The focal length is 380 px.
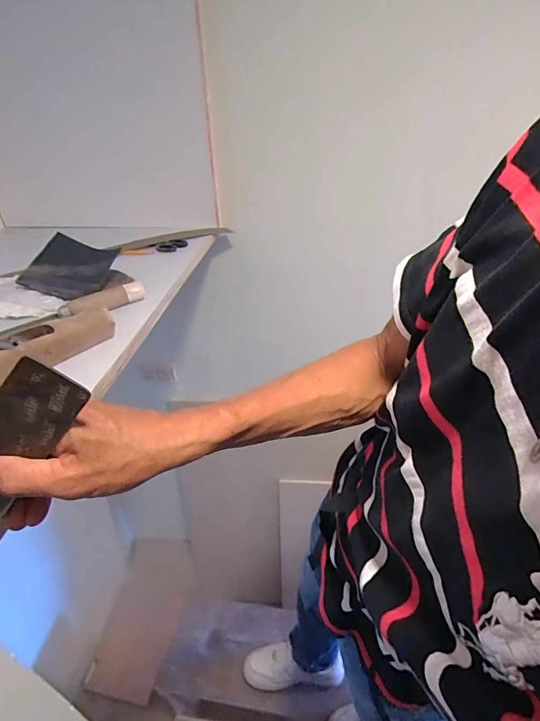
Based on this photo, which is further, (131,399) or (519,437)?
(131,399)

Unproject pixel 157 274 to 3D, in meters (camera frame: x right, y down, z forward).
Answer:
(-0.237, -0.182, 0.794)

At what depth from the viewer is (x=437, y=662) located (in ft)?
0.689

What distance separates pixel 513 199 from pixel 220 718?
165.7cm

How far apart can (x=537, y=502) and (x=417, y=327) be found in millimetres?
162

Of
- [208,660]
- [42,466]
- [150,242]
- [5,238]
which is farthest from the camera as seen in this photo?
[208,660]

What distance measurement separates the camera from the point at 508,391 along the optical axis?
18.9cm

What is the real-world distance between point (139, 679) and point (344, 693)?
0.866m

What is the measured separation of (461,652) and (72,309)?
0.545 m

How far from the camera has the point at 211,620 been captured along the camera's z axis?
1.226 metres

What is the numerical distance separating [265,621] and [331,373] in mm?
1173

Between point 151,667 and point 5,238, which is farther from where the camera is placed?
point 151,667

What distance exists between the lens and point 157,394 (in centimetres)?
124.1

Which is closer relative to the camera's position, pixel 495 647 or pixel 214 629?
pixel 495 647

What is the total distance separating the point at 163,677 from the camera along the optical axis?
1.102 m

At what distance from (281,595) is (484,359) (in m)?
1.732

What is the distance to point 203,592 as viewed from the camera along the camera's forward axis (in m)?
1.586

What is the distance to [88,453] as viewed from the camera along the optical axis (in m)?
0.231

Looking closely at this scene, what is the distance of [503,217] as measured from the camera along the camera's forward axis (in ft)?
0.716

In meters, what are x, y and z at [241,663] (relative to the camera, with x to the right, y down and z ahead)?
(-0.084, 0.900, 1.120)

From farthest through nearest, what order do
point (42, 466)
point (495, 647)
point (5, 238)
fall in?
point (5, 238), point (42, 466), point (495, 647)

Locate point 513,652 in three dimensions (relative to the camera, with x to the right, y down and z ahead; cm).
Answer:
(10.4, 12.5, 16.1)

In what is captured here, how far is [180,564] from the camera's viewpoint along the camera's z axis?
5.172 feet
